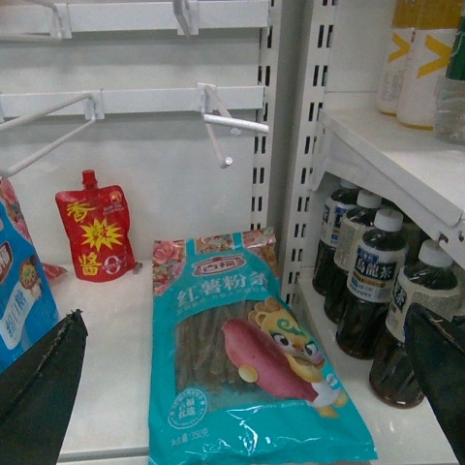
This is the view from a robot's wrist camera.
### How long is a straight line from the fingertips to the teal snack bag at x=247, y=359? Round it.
0.32 m

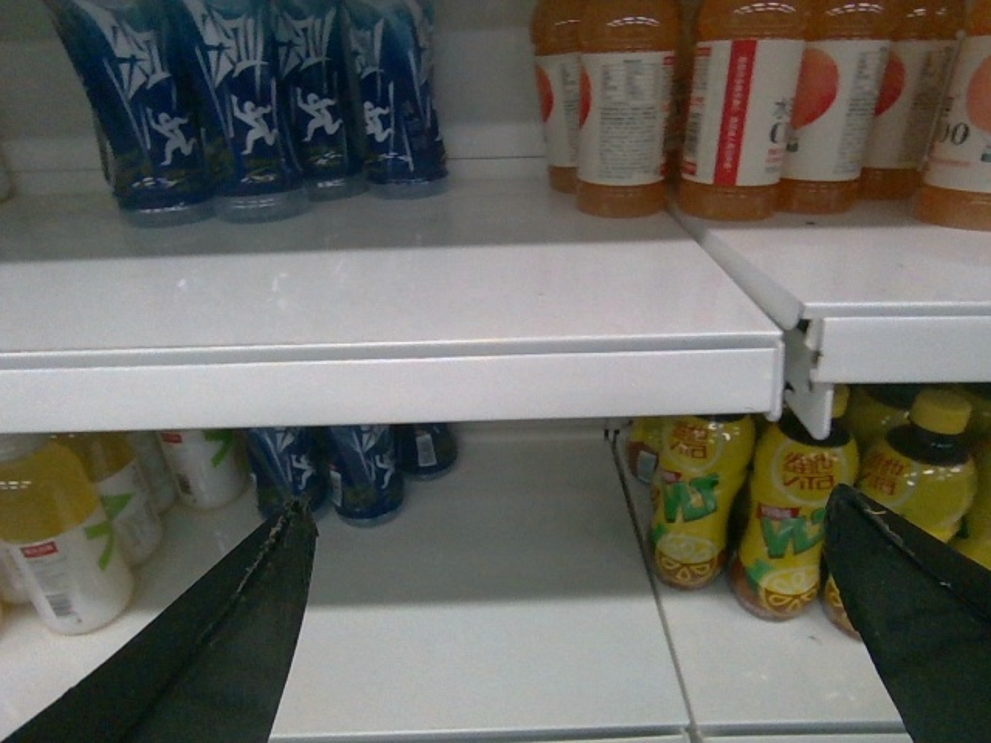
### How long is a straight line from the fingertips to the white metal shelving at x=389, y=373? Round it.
0.18 m

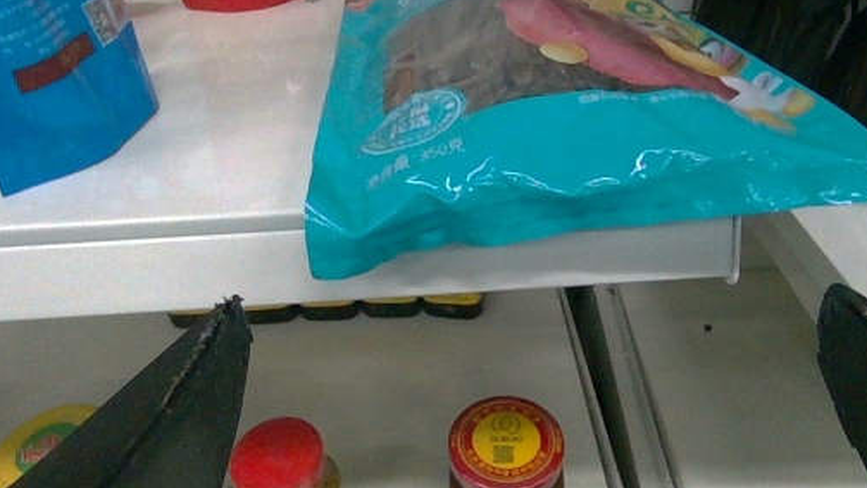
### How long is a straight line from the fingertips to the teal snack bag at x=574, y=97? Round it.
0.17 m

